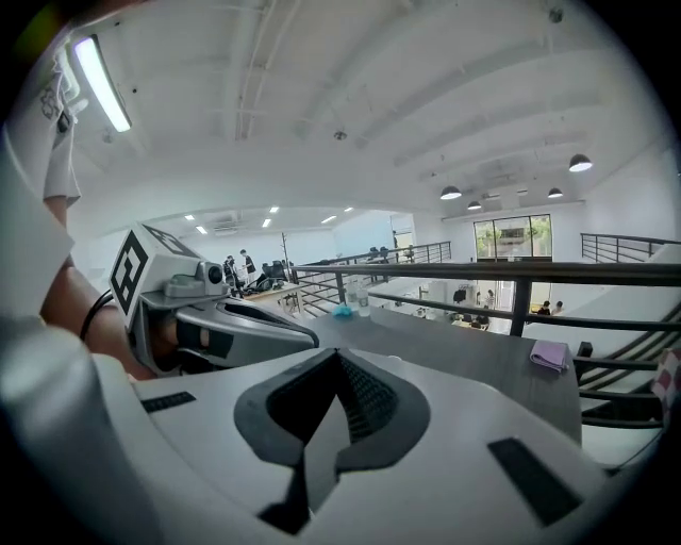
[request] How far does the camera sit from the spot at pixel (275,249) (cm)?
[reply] About 604.2 cm.
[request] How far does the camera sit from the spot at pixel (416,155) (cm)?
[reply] About 351.5 cm.
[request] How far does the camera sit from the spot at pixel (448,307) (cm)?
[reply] About 78.1 cm.
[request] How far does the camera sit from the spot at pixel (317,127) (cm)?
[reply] About 249.6 cm.
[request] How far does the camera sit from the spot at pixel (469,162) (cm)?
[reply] About 334.4 cm.
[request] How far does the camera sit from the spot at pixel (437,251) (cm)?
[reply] About 583.4 cm.
